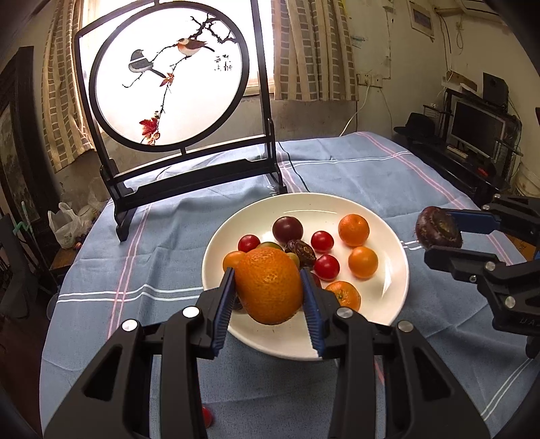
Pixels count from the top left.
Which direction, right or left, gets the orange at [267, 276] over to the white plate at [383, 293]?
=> Right.
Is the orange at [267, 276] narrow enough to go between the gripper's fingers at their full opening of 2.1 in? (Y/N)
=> Y.
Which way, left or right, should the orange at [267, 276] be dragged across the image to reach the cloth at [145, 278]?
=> Left.
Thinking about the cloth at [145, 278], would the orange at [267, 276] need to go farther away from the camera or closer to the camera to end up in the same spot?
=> Farther.
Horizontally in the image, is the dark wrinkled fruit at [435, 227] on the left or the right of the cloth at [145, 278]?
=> Right.
